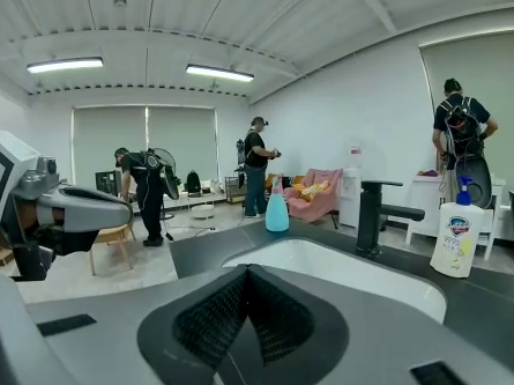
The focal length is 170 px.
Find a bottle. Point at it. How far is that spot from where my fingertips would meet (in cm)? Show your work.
Where the fingertips would meet: pixel (237, 260), depth ≈ 10.7 cm
Bottle: pixel (276, 214), depth ≈ 58.5 cm
Forward = object depth - fingertip depth = 58.5 - 10.7 = 47.8 cm
Right of the fingertips ≈ 10.5 cm
Down from the fingertips ≈ 7.0 cm
Straight-line distance = sqrt(forward^2 + right^2 + down^2) = sqrt(47.8^2 + 10.5^2 + 7.0^2) = 49.4 cm
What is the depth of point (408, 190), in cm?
187.0
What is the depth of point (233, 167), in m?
4.721
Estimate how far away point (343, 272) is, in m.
0.373
